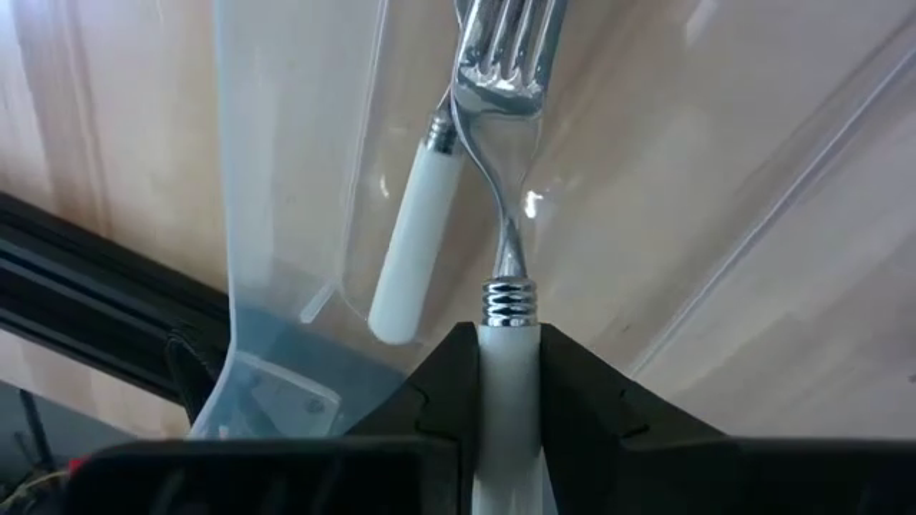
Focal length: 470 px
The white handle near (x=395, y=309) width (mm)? 15 millimeters
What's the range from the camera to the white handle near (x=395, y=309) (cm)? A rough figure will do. 17 centimeters
